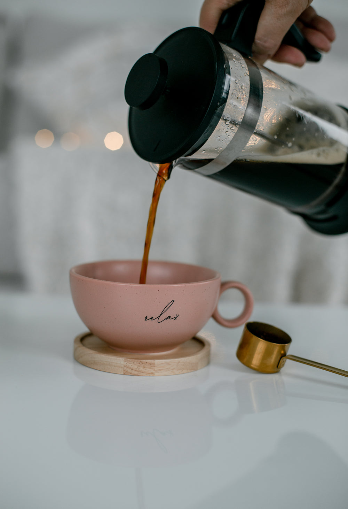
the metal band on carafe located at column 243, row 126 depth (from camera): 18.6 inches
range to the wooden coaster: 18.9 inches
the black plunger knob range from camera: 17.2 inches
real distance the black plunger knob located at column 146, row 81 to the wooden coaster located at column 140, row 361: 8.1 inches
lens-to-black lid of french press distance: 17.7 inches
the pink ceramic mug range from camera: 18.4 inches
